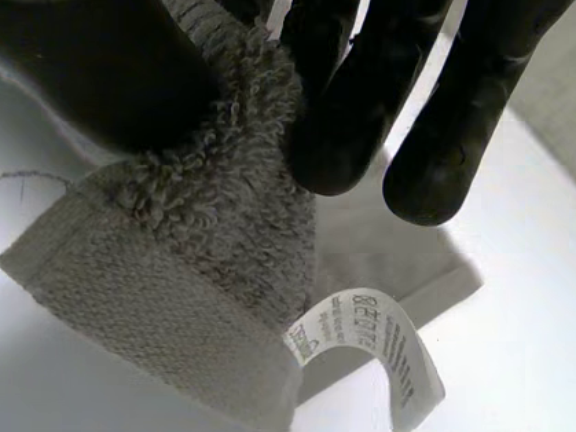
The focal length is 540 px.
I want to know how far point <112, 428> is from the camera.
roughly 22.2 cm

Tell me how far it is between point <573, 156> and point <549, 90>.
roughly 8.1 cm

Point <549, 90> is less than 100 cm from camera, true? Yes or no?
yes

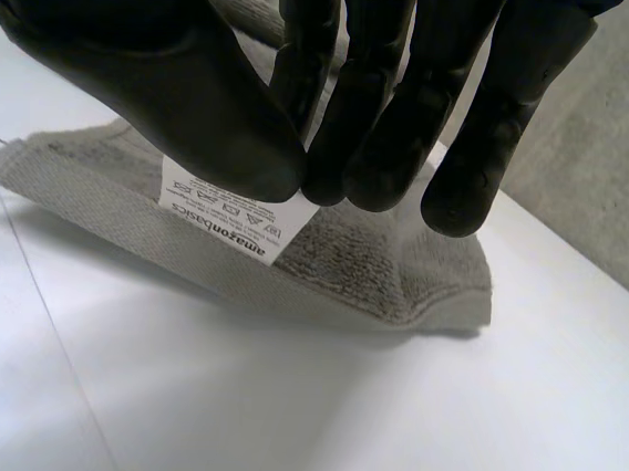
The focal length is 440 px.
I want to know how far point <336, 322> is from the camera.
roughly 25.9 cm

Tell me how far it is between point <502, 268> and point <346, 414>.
roughly 25.1 cm

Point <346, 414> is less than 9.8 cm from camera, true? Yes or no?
no

